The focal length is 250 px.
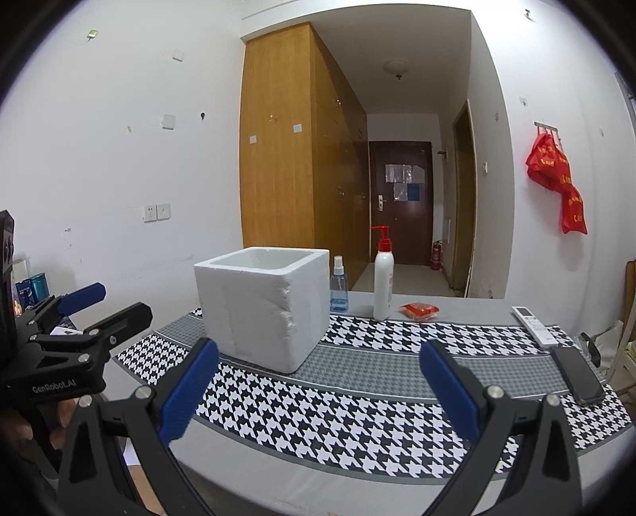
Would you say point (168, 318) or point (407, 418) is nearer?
point (407, 418)

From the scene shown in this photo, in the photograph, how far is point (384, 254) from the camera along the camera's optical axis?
479 mm

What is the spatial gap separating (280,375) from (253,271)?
0.534ft

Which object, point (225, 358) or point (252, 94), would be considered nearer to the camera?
point (225, 358)

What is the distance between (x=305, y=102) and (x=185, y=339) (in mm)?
1582

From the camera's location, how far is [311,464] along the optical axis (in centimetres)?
18.9

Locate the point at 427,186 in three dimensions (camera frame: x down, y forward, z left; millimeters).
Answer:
(-1307, 3390, -1707)

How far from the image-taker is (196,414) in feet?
0.810

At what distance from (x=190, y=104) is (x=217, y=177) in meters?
0.547

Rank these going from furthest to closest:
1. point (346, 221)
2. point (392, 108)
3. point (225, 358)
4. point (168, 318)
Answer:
point (392, 108), point (346, 221), point (168, 318), point (225, 358)

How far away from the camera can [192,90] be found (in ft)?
3.439

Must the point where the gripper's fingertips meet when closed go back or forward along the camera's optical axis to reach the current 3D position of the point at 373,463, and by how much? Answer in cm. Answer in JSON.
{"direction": "forward", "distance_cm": 5.6}

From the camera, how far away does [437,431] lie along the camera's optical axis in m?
0.212

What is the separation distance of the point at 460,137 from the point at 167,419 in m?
3.061

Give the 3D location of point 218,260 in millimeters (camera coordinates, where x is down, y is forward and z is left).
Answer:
(-17, 396, 173)

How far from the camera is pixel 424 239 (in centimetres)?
362.0

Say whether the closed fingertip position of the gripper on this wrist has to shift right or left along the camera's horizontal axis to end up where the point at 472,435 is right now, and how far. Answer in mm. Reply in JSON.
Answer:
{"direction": "right", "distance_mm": 50}

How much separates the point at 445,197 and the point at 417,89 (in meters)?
1.617

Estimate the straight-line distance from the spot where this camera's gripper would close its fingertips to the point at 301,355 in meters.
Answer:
0.250

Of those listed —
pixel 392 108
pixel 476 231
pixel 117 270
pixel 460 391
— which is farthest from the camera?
pixel 392 108

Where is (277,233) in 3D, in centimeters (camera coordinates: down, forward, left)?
(-25.8, 167.3, 28.5)

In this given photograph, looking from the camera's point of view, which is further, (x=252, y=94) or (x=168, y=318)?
(x=252, y=94)

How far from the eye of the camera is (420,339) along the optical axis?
1.364 ft

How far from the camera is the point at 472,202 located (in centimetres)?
227.3

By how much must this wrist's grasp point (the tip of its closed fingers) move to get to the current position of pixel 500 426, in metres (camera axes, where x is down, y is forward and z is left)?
(0.011, -0.083, -0.053)

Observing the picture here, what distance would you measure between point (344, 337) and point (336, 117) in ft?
6.867

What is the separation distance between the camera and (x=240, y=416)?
25.4 cm
